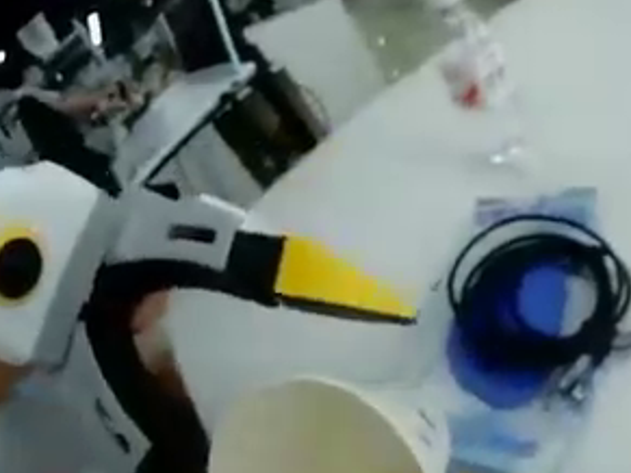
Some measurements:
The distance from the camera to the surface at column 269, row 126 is 70.9 inches.
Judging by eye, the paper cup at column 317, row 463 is 5.0 inches from the camera.
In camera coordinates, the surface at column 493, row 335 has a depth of 9.7 inches.
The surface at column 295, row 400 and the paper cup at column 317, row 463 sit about 0.8 inches from each other.
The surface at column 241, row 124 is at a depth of 71.0 inches.
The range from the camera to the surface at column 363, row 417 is 4.8 inches.
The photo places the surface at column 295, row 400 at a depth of 5.1 inches.
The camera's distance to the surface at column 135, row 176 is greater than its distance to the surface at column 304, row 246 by 18.6 inches.
